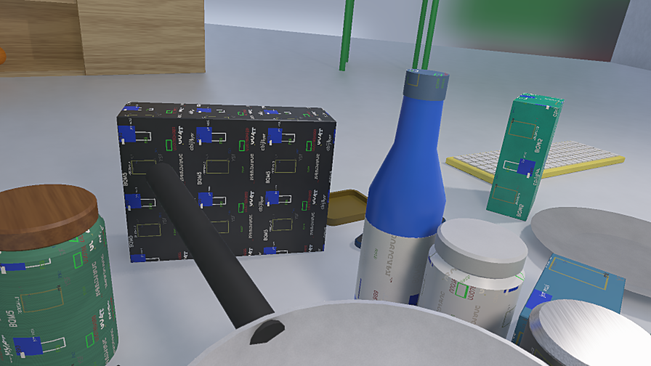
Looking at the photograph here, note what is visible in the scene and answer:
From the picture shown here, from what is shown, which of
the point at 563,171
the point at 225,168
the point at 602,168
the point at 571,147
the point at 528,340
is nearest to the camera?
the point at 528,340

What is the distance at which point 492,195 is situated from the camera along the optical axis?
0.654 m

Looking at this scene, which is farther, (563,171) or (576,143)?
(576,143)

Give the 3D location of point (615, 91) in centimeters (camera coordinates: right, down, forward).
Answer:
(148.5, -47.1, 221.2)

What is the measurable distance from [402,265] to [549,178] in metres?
0.633

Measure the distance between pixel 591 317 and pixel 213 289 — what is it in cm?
21.1

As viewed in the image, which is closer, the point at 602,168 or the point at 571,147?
the point at 602,168

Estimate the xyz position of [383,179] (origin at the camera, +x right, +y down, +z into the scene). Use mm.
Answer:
(43, -2, 322)

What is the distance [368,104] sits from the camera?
1338 mm

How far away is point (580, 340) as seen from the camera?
0.219 metres

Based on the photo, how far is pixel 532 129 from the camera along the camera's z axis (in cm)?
59.9

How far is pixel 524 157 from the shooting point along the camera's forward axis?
61.4 cm

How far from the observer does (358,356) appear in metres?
0.256

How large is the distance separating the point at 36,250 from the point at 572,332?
12.14 inches

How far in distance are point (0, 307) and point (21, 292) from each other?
0.062 feet

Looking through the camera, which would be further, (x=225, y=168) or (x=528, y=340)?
(x=225, y=168)

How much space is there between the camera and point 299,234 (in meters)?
0.494

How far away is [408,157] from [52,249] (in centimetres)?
24.0

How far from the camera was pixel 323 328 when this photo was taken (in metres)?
0.245

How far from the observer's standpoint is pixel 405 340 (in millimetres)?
250

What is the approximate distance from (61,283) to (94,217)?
46 millimetres

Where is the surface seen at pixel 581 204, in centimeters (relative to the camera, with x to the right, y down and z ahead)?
(42.8, 3.6, 72.1)

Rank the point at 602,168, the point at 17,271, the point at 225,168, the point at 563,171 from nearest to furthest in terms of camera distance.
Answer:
the point at 17,271
the point at 225,168
the point at 563,171
the point at 602,168
